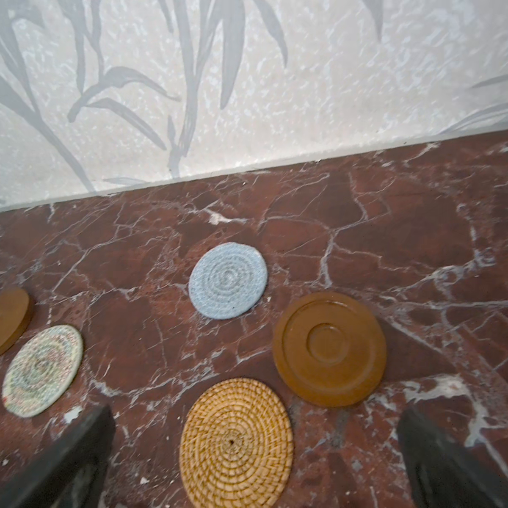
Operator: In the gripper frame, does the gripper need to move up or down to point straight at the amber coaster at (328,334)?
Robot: Go down.
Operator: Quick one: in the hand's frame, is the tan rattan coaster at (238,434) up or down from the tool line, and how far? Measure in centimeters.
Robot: Move the gripper 17.0 centimeters down.
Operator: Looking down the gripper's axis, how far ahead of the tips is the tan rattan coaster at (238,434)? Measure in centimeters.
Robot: About 10.5 centimeters along the axis.
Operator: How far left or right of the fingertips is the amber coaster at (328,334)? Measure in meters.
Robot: For the amber coaster at (328,334): 0.081 meters right.
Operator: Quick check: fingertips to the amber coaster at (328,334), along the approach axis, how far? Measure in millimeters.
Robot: About 165 millimeters.
